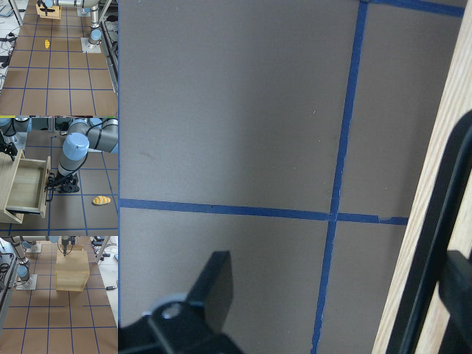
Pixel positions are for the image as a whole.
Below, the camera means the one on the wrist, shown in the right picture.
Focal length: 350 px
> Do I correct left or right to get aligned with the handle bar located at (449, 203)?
right
